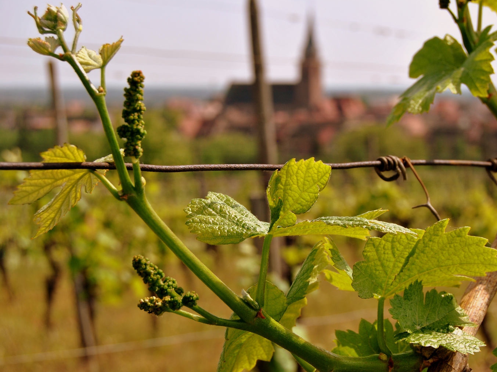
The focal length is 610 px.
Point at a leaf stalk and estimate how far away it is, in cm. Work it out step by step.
Position in the image: (263, 270)
Opposite edges: (259, 306), (268, 233)
Size in the image = √((268 − 259)² + (306 − 233)²) = 74 px
True size ≈ 3.3 cm
Distance = focal length × true size ÷ size in the image = 610 × 3.3 ÷ 74 = 27.2 cm
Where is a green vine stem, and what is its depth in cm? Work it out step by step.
Position in the image: (188, 258)
Opposite edges: (128, 196), (251, 319)
Size in the image = √((251 − 128)² + (319 − 196)²) = 174 px
True size ≈ 7.4 cm
Distance = focal length × true size ÷ size in the image = 610 × 7.4 ÷ 174 = 25.9 cm
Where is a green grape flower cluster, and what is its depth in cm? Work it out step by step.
Position in the image: (133, 116)
Opposite edges: (131, 156), (135, 70)
Size in the image = √((135 − 131)² + (156 − 70)²) = 86 px
True size ≈ 3.6 cm
Distance = focal length × true size ÷ size in the image = 610 × 3.6 ÷ 86 = 25.5 cm
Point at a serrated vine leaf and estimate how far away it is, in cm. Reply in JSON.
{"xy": [422, 261], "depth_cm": 28.6}
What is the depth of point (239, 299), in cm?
26.6
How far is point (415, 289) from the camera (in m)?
0.289
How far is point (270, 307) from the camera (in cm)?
28.1
